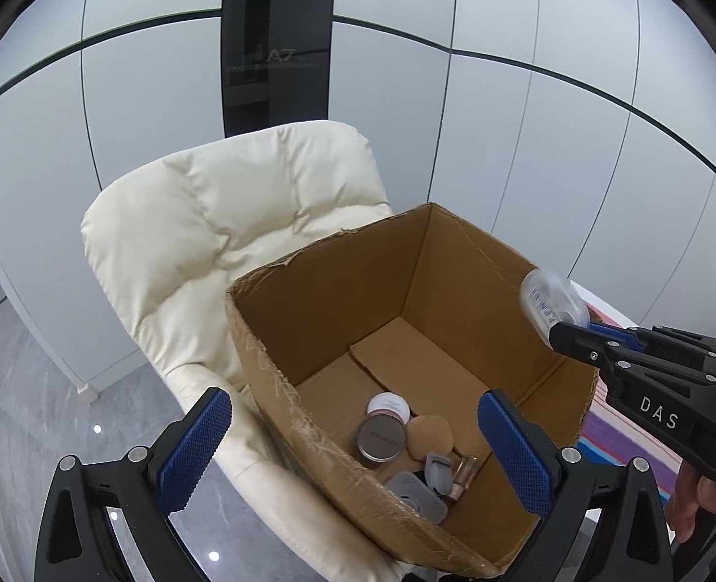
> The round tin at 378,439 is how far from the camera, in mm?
285 mm or so.
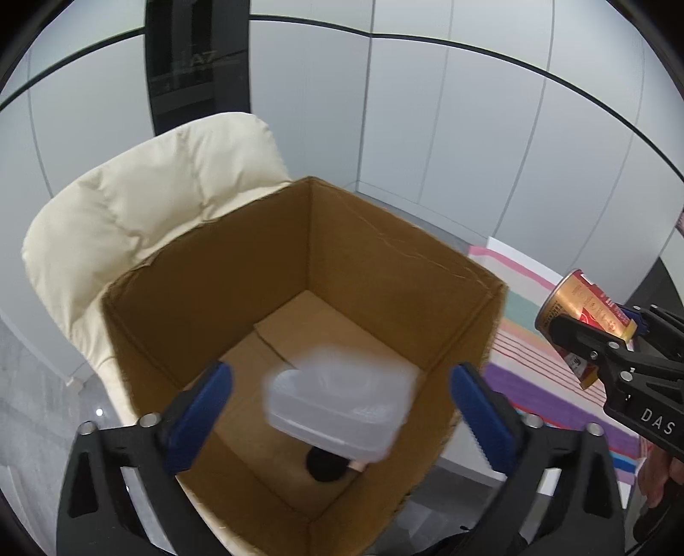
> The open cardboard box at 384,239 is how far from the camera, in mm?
305 mm or so.
